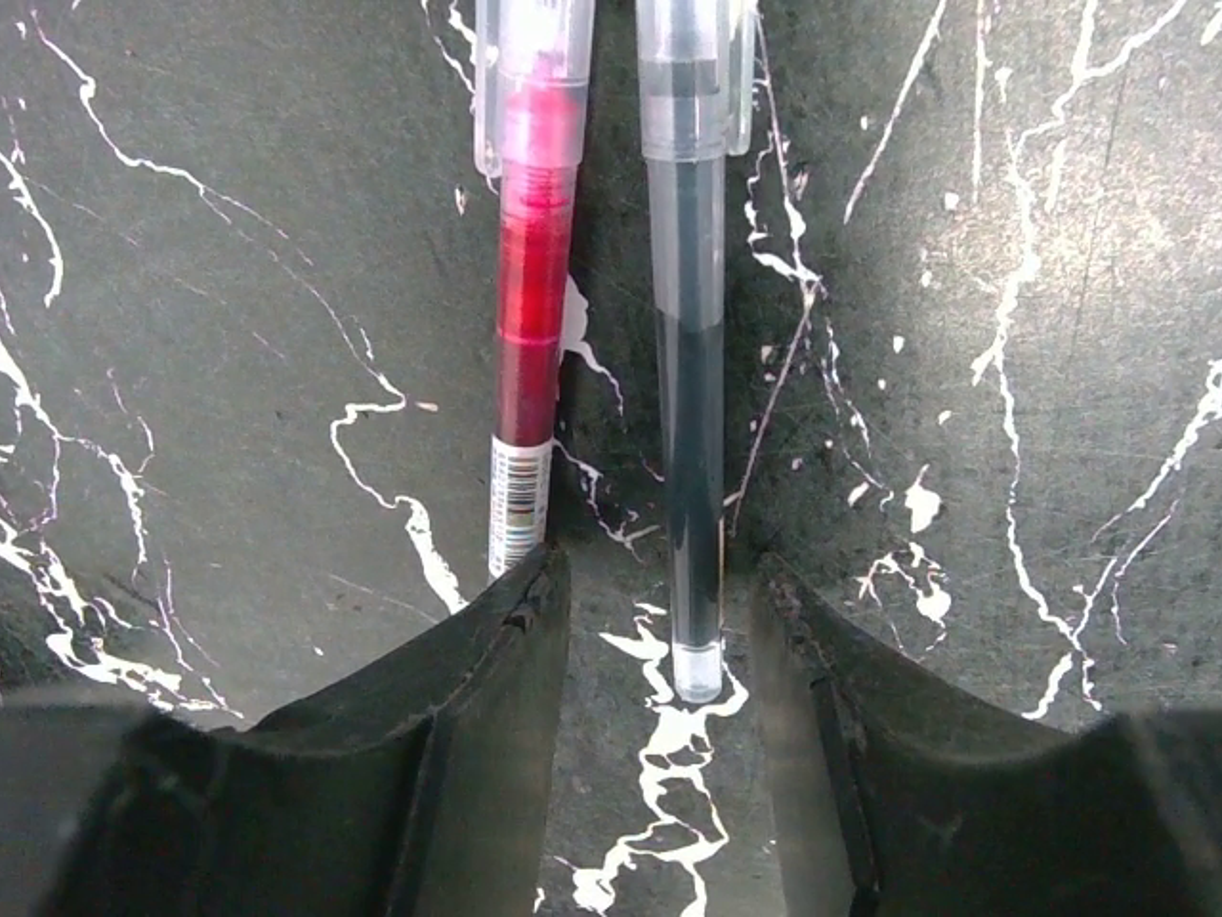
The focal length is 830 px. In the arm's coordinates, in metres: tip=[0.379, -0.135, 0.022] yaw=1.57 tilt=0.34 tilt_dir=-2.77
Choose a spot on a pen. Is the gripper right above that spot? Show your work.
Pen: pixel (512, 42)
Where the gripper would land: (657, 556)
Error right in the picture ≈ -0.018 m
Error up in the picture ≈ 0.084 m
Picture right, in the arm's axes = (cos(yaw), sin(yaw)) = (cos(1.57), sin(1.57)) = (0.001, 1.000)
Picture up, in the arm's axes = (-sin(yaw), cos(yaw)) = (-1.000, 0.001)
Move = error right × picture right + error up × picture up = -0.018 × (0.001, 1.000) + 0.084 × (-1.000, 0.001) = (-0.084, -0.018) m
Target = tip + move = (0.379, -0.135) + (-0.084, -0.018) = (0.295, -0.153) m
Length of the move = √((-0.084)² + (-0.018)²) = 0.086 m
Lined up (within 0.02 m)? 0.086 ≥ 0.02, so no
